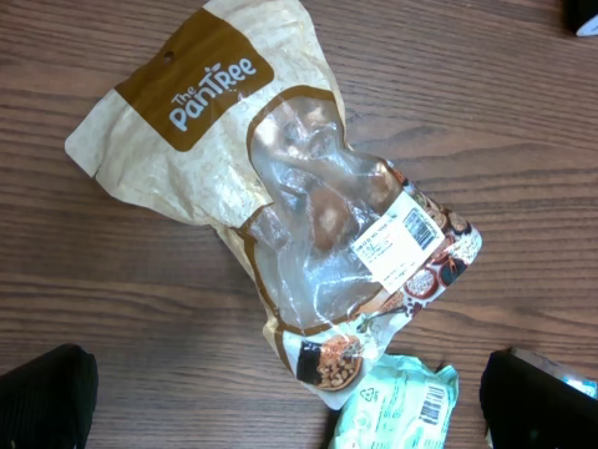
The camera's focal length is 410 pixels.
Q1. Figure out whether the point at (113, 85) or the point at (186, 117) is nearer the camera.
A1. point at (186, 117)

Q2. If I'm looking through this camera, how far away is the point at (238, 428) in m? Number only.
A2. 0.262

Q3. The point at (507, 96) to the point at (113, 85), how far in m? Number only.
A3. 0.258

